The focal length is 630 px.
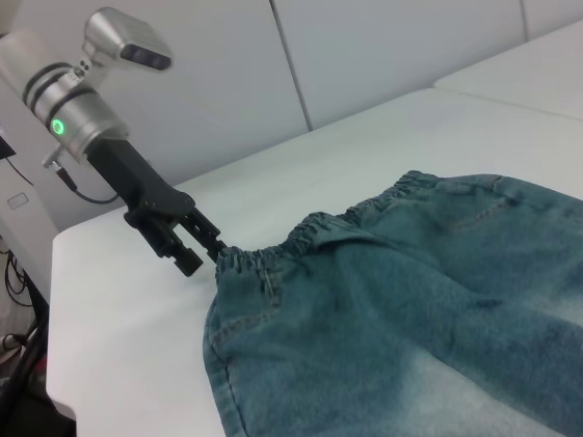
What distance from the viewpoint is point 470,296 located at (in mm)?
472

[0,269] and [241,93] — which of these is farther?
[0,269]

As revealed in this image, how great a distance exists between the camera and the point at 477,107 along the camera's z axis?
88.1cm

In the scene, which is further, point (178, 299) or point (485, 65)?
point (485, 65)

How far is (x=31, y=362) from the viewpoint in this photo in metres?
0.96

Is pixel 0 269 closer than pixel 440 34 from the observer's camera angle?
No

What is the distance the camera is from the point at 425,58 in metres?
1.03

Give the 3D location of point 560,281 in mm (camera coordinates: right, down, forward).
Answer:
(200, 47, 470)

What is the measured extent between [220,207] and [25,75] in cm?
32.5

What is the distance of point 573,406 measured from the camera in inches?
14.22

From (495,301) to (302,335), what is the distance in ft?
0.49

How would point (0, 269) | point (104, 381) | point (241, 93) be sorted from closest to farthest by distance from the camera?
point (104, 381), point (241, 93), point (0, 269)

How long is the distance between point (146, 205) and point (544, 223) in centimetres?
34.7

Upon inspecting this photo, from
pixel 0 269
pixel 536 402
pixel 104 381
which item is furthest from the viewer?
pixel 0 269

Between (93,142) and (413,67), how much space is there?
62.5cm

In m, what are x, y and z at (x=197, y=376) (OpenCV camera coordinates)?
(-0.074, 0.126, 0.506)

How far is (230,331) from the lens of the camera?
1.723 ft

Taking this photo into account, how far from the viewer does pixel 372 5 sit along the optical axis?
3.147ft

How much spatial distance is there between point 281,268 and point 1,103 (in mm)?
513

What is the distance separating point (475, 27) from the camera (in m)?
1.04

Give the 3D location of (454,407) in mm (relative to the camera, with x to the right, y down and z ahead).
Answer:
(100, 115, 387)

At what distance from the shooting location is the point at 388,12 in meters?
0.97

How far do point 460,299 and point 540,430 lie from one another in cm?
13.4
